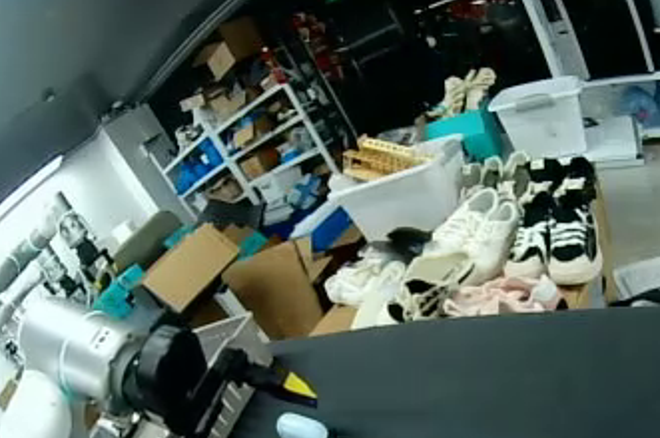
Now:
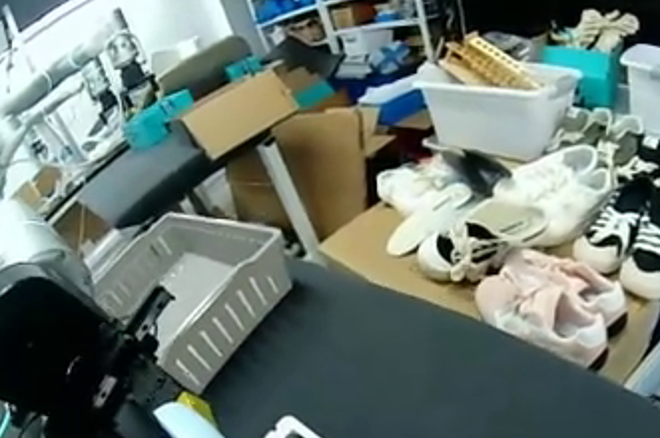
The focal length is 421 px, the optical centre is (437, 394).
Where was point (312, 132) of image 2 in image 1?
[257, 270]
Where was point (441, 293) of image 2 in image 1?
hidden
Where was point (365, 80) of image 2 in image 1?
[291, 220]
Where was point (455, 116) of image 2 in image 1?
[372, 211]
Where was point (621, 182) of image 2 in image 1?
[525, 207]
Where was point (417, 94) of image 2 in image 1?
[339, 213]
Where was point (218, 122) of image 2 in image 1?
[174, 278]
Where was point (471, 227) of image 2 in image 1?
[411, 285]
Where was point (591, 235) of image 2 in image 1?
[513, 256]
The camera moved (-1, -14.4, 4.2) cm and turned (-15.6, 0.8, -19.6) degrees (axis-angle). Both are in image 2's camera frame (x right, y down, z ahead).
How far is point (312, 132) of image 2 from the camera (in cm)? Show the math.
In image 1: (257, 270)
Lens distortion: too large to triangulate
Depth ≈ 131.3 cm
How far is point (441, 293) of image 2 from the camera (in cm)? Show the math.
In image 1: hidden, so can't triangulate
Depth ≈ 77.5 cm
